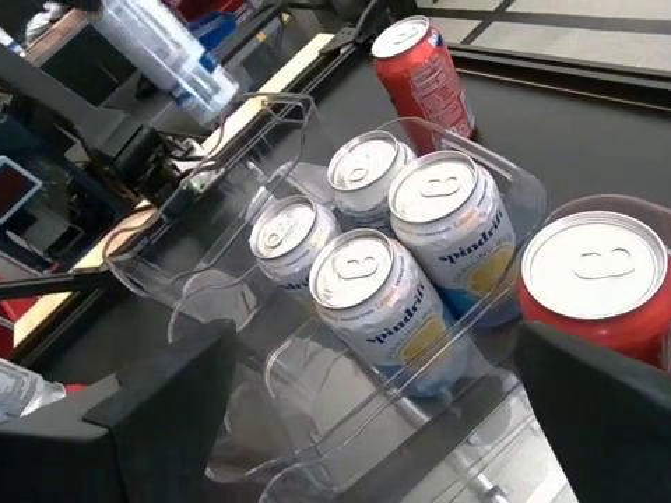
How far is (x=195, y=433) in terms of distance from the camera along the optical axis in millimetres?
82

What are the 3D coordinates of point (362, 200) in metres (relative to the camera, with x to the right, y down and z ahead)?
(0.018, -0.034, 0.302)

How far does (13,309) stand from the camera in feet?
5.111

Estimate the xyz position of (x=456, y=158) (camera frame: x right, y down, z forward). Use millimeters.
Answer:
(72, -55, 269)

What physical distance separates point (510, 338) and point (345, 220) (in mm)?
144

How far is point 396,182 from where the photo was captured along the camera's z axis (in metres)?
0.282

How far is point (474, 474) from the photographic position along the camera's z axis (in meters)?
0.281

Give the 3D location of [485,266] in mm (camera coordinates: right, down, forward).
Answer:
(89, 9, 267)

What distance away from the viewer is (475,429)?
0.969 feet

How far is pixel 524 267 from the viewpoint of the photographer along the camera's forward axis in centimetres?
20.3

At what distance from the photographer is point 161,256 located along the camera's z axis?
649mm

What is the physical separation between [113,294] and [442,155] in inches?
21.39

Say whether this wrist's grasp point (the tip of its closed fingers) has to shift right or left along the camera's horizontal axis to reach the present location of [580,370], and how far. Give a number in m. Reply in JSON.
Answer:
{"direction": "right", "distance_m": 0.034}

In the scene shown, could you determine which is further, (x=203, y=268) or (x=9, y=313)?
(x=9, y=313)

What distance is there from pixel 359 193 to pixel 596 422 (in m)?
0.236

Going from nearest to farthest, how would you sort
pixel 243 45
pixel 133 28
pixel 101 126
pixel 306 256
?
pixel 306 256, pixel 133 28, pixel 101 126, pixel 243 45

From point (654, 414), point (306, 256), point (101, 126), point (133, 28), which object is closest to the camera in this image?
point (654, 414)

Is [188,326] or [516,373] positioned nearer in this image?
[516,373]

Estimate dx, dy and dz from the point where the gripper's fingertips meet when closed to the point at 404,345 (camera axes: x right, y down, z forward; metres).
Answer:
(0.030, 0.036, 0.155)

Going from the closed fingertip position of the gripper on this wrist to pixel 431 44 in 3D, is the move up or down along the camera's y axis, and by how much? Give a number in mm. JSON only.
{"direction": "up", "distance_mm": 197}

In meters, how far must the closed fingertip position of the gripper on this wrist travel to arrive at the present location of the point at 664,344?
0.144

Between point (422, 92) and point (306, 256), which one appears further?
point (422, 92)

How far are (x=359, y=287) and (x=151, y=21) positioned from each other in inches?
12.87

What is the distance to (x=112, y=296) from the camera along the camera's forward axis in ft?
2.106

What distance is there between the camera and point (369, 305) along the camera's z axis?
0.802 feet

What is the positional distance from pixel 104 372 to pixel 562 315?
544 millimetres

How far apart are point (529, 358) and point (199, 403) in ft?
0.231
